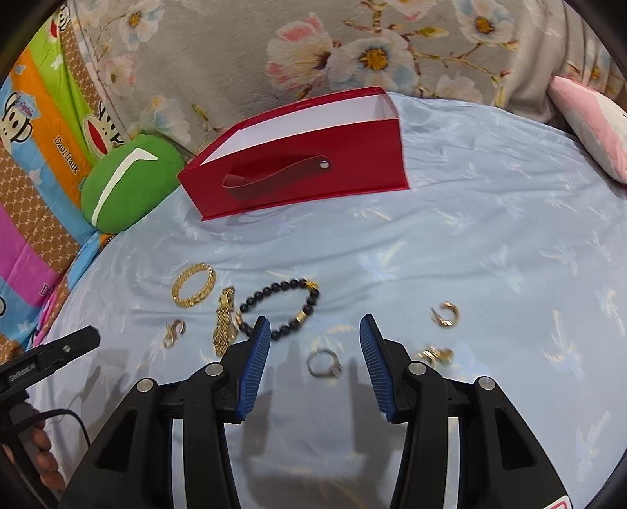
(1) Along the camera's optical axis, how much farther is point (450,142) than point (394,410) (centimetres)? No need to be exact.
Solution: 29
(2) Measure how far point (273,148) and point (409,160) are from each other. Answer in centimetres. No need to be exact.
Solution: 21
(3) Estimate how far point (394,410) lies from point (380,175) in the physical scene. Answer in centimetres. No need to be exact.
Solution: 27
